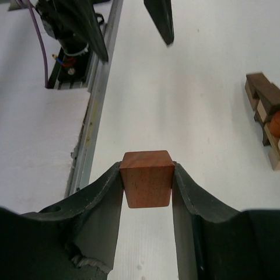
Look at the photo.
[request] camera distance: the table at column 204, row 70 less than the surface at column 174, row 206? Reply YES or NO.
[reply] NO
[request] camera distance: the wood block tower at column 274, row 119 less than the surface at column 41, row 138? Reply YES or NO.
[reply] YES
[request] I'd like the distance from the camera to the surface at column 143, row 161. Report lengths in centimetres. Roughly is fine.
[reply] 13
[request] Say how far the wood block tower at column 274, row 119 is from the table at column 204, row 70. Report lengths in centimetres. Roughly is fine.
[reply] 21
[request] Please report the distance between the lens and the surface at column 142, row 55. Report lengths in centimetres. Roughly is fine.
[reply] 54
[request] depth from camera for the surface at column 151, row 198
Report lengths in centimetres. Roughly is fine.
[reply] 15
